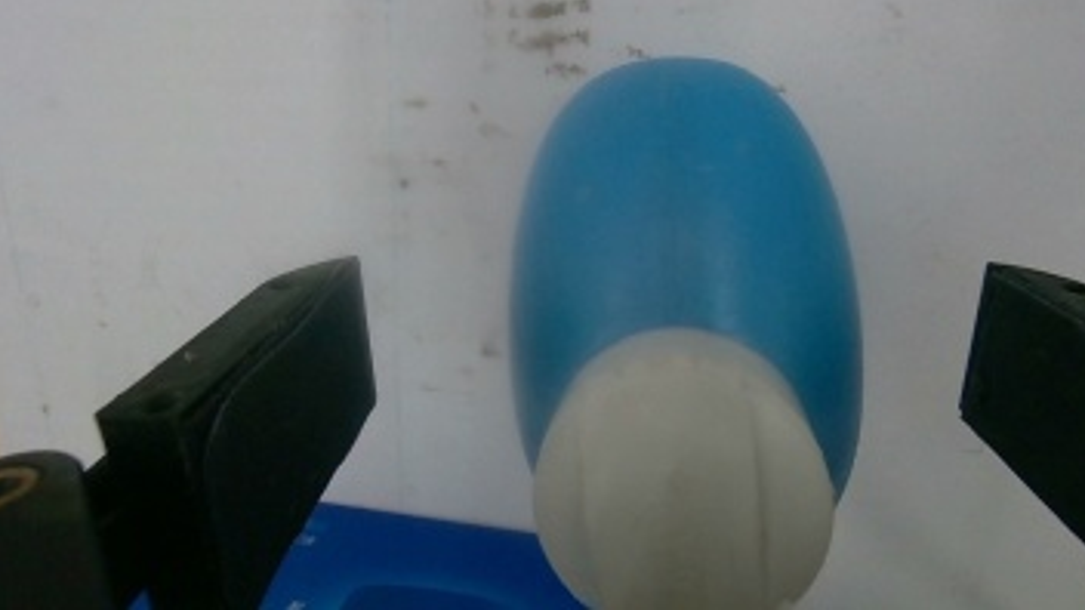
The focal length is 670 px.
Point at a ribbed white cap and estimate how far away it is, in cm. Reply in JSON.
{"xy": [685, 334], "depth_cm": 7.7}
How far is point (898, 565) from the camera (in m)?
0.276
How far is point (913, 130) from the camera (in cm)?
23.7
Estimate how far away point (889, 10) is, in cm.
22.9
